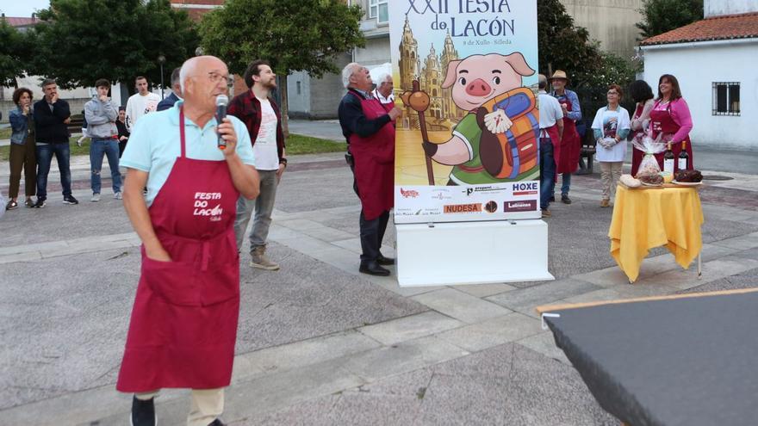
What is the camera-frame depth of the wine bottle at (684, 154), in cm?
752.3
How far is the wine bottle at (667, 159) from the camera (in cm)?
684.8
